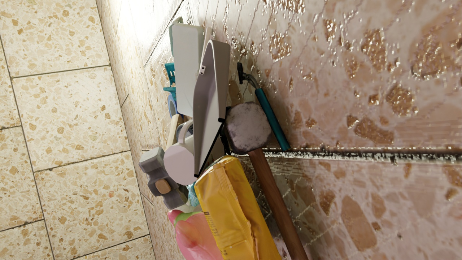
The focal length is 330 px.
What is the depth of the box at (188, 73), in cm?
71.7
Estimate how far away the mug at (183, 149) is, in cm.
60.5
